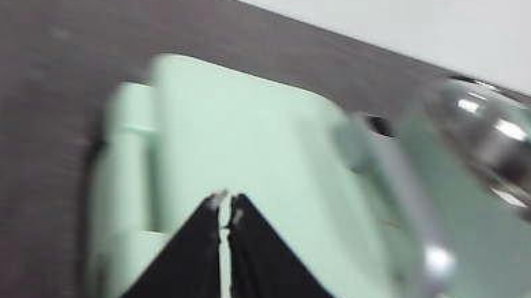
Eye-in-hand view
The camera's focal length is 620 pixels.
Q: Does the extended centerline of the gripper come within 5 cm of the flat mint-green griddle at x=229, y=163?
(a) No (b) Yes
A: a
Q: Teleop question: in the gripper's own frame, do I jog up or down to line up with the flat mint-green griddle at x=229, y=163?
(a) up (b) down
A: b
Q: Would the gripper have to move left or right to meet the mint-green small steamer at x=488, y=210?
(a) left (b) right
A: b
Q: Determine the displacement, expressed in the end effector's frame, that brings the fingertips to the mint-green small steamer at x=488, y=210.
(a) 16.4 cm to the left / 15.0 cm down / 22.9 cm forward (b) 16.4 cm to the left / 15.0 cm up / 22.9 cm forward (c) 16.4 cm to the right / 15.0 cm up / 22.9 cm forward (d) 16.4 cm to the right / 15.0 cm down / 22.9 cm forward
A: d
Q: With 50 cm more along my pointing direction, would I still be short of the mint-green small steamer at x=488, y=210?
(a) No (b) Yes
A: a
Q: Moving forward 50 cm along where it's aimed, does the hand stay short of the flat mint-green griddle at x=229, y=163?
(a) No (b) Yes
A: a
